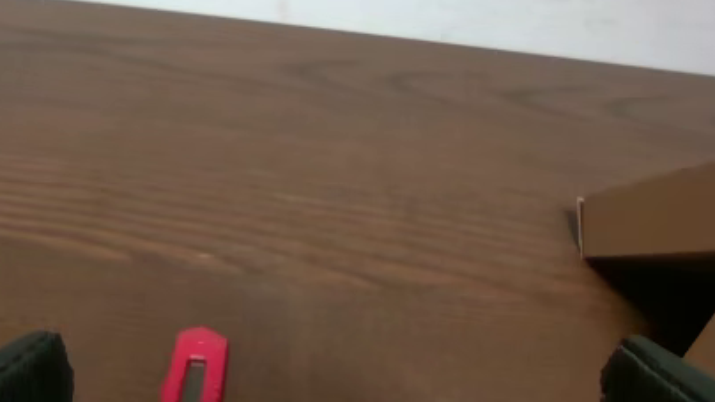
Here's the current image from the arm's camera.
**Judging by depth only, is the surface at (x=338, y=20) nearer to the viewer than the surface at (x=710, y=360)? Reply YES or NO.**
NO.

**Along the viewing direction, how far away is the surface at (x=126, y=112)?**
42.1 centimeters.

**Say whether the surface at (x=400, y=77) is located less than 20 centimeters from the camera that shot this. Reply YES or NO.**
NO.

